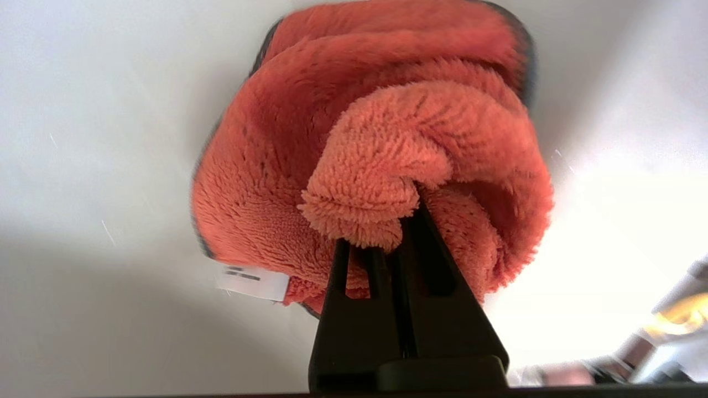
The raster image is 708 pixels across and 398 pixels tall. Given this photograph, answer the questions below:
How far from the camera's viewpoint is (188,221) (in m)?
0.179

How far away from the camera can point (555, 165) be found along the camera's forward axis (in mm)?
184

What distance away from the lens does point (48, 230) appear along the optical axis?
0.165m

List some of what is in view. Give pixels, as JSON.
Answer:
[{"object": "bunched towel", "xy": [381, 148]}]

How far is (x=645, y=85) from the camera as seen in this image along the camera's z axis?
0.168 m
